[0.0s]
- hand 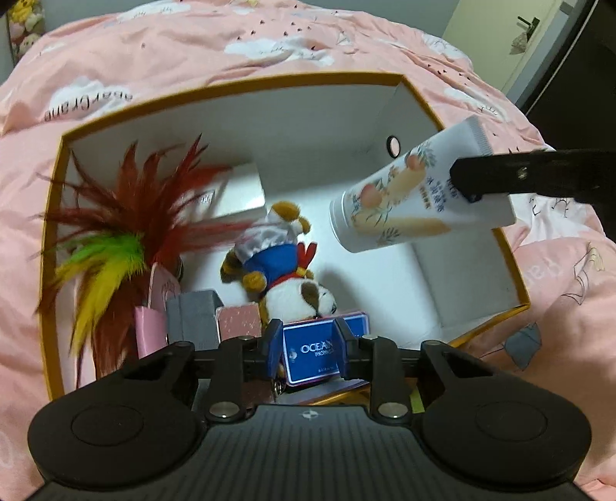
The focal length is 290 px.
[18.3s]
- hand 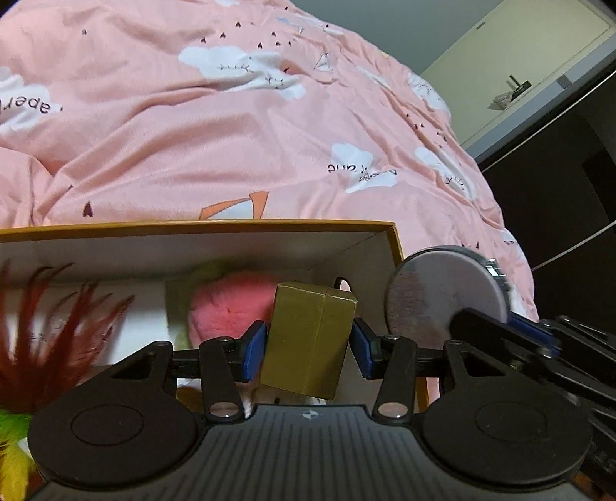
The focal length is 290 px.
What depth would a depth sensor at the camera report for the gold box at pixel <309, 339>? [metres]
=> 0.129 meters
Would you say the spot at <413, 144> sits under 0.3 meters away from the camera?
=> no
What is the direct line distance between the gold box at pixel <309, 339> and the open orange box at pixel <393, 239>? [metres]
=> 0.085 meters
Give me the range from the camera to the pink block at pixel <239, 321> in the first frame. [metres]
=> 0.151 meters
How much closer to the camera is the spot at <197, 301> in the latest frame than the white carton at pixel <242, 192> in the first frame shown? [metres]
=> 0.070 meters
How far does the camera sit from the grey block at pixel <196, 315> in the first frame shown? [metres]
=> 0.160 meters
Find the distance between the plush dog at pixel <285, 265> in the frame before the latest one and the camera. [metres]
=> 0.202 meters
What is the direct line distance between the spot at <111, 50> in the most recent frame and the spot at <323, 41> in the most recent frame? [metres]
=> 0.611 meters
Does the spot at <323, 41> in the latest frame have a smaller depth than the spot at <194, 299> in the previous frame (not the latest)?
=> no
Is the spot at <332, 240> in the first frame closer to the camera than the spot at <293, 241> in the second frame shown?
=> no
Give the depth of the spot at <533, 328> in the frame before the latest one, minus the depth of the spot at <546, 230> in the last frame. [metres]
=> -1.238 meters
